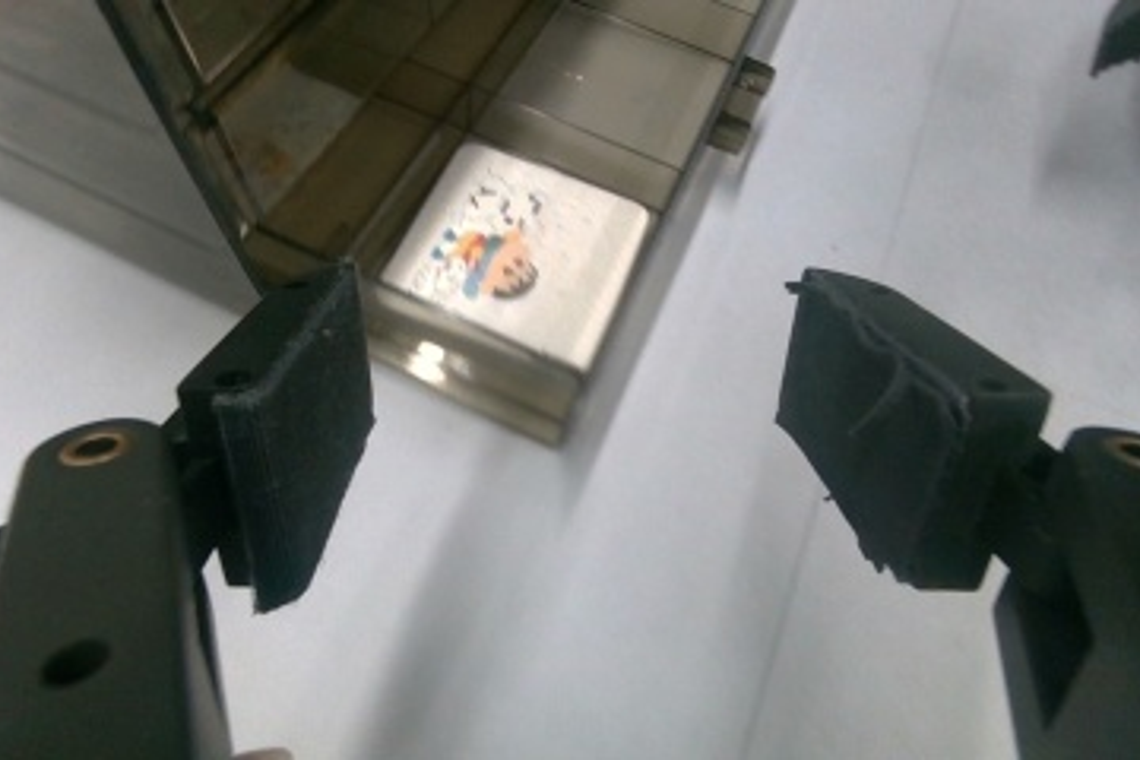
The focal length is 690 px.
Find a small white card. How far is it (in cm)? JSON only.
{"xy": [520, 245], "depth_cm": 18.7}
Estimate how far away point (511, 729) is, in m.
0.139
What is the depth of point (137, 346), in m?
0.174
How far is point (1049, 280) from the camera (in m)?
0.198
